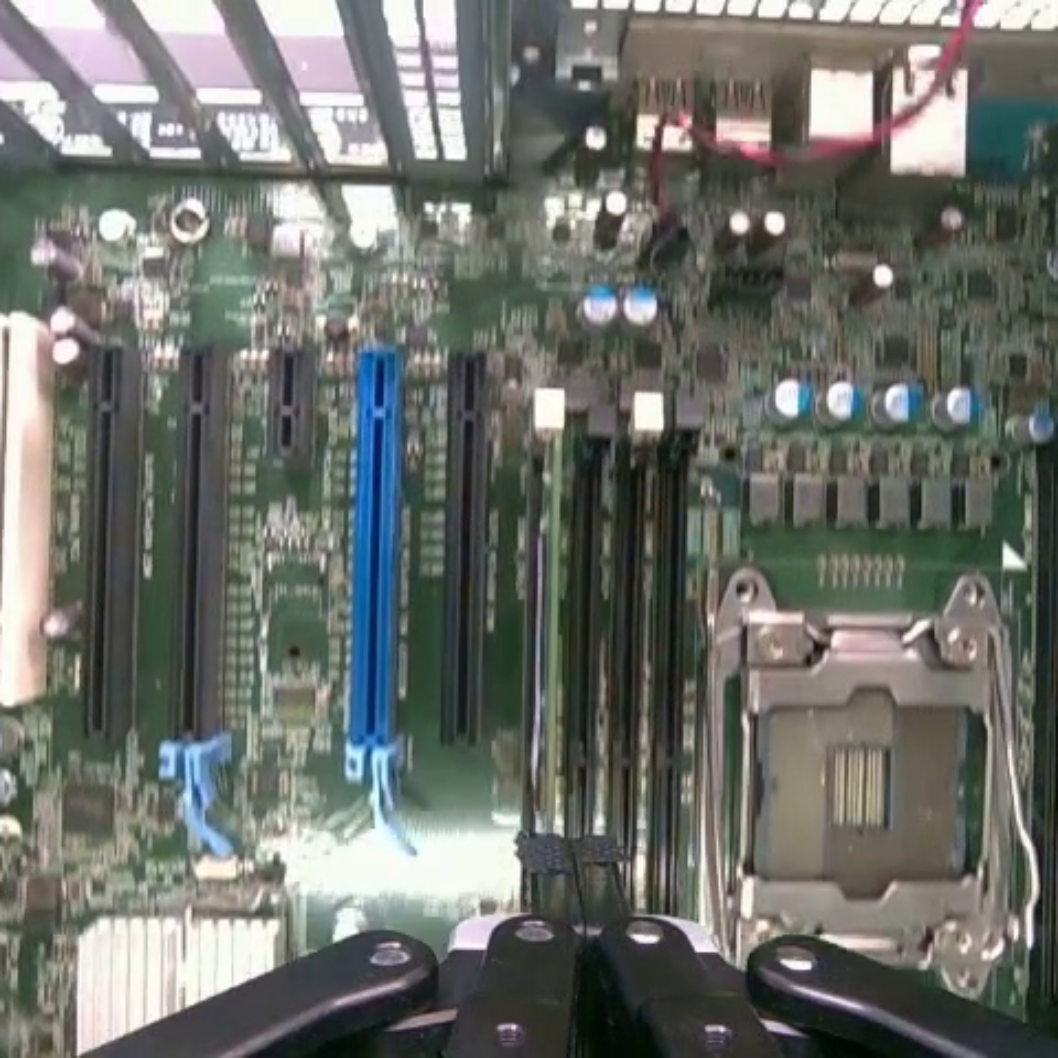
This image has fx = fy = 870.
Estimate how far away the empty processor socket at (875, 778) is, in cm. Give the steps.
True span ~ 6.7 cm
Endpoints: (741, 791), (1011, 766)
Apparent span = sqrt((1011 - 741)**2 + (791 - 766)**2) = 271 px
Distance from the camera = focal length * true span / apparent span = 870 * 6.7 / 271 = 21.5 cm
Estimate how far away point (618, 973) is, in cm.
9.3
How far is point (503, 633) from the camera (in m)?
0.206
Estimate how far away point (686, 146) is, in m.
0.195
